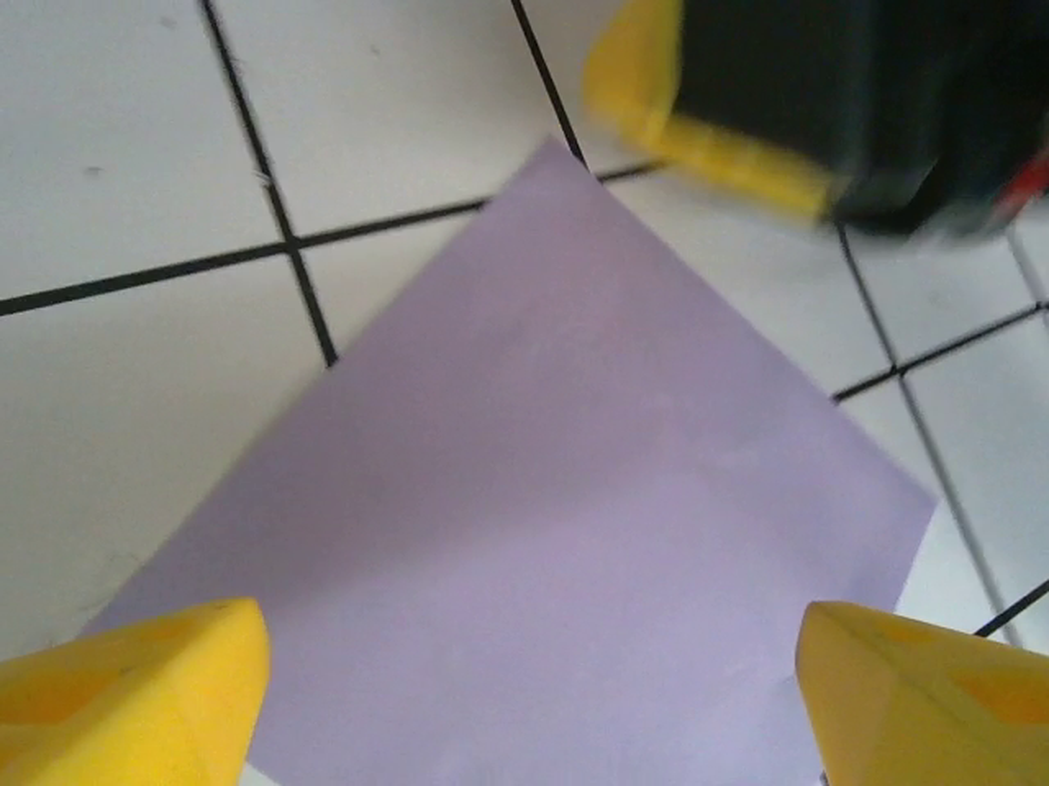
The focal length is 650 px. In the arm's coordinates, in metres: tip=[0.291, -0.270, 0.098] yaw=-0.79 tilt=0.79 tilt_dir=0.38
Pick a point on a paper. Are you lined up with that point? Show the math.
Paper: pixel (533, 544)
Where the gripper would land if lowered straight down: (410, 600)
Gap right in the image: about 0.035 m
Gap up in the image: about 0.016 m
Image right, in the arm's axes = (cos(yaw), sin(yaw)) = (cos(-0.79), sin(-0.79)) = (0.704, -0.710)
Image up, in the arm's axes = (-sin(yaw), cos(yaw)) = (0.710, 0.704)
Move = gap right * image right + gap up * image up = 0.035 * (0.704, -0.710) + 0.016 * (0.710, 0.704) = (0.036, -0.014) m
Target = tip + move = (0.291, -0.270) + (0.036, -0.014) = (0.327, -0.284) m
Length of the move = sqrt(0.036^2 + (-0.014)^2) = 0.039 m
Lined up (within 0.02 m)? 0.039 >= 0.02, so no
